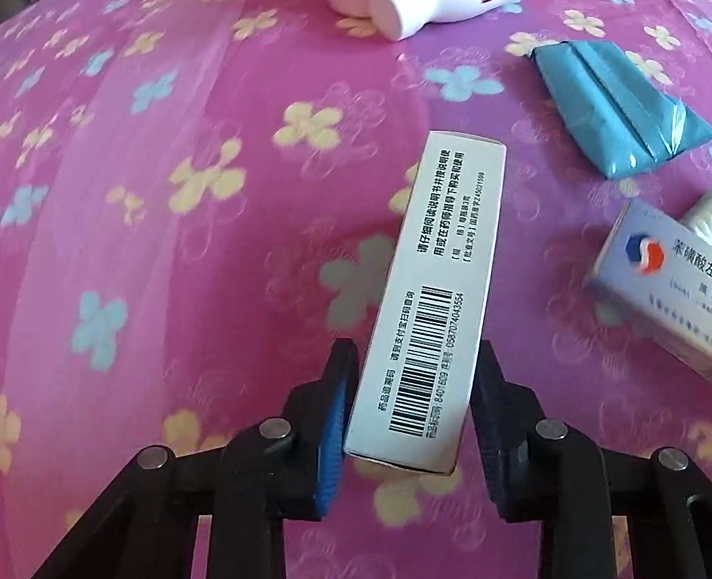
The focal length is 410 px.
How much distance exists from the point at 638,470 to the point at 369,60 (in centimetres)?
24.5

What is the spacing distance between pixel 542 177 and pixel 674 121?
8.5 centimetres

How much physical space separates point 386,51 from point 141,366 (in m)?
0.222

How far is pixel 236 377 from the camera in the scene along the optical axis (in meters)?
0.154

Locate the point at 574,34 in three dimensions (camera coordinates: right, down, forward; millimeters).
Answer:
(156, -187, 229)

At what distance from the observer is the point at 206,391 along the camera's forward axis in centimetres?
15.3

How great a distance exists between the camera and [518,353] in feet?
0.480

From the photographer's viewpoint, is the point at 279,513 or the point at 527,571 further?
the point at 527,571

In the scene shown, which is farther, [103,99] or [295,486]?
[103,99]

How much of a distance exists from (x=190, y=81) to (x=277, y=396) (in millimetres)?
212

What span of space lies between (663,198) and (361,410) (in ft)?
0.614

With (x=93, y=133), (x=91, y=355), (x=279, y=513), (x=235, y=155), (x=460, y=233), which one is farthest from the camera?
(x=93, y=133)

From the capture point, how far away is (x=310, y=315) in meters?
0.162

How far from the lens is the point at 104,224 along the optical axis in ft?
0.635

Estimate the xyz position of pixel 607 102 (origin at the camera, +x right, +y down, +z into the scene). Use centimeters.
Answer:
(13.0, -9.7, 17.0)

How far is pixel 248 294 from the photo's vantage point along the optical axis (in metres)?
0.168

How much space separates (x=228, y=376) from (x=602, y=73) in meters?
0.239

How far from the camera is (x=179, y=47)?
259 mm

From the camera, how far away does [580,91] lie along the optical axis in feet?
0.576

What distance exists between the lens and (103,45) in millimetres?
287

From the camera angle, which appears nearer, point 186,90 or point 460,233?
point 460,233

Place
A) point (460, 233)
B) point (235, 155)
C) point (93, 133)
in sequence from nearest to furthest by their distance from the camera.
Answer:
1. point (460, 233)
2. point (235, 155)
3. point (93, 133)

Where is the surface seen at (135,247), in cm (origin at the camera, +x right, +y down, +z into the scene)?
(-11.0, -1.8, 18.5)
